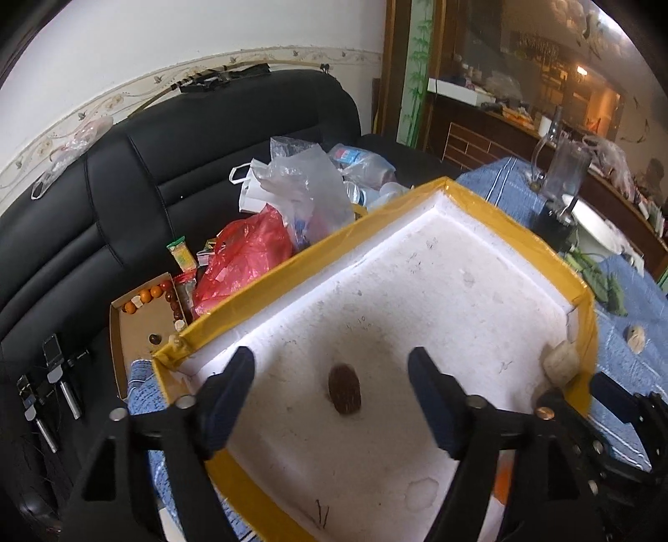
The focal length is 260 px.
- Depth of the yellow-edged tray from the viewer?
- 149 millimetres
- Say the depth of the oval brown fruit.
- 145 millimetres
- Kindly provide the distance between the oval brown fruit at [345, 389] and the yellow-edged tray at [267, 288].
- 76 millimetres
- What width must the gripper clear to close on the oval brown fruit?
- 20 millimetres
